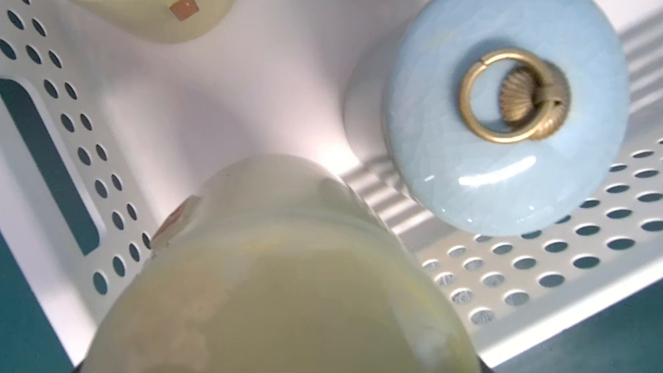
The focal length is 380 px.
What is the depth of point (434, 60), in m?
0.11
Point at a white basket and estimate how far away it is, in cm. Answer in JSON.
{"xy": [234, 94], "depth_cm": 19.9}
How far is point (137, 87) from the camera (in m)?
0.20
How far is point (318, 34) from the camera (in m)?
0.20
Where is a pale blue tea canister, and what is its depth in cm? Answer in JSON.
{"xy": [486, 101], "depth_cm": 11.1}
